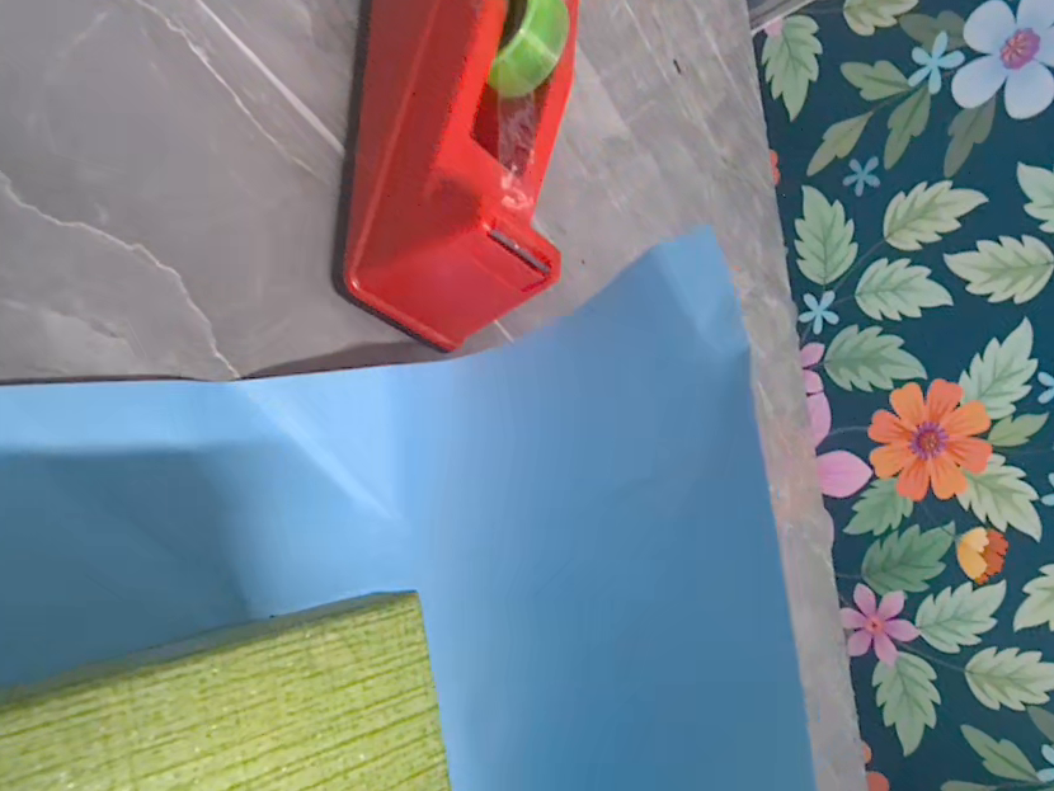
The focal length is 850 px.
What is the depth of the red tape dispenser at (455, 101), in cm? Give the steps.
Actual span ≈ 7.7 cm
Opposite edges: (361, 95), (563, 109)
Apparent span = √((563 − 361)² + (109 − 95)²) = 202 px
Depth = focal length × actual span / apparent span = 850 × 7.7 / 202 = 32.4 cm
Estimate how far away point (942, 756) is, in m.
0.685
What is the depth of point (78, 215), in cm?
24.5
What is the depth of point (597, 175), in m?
0.470
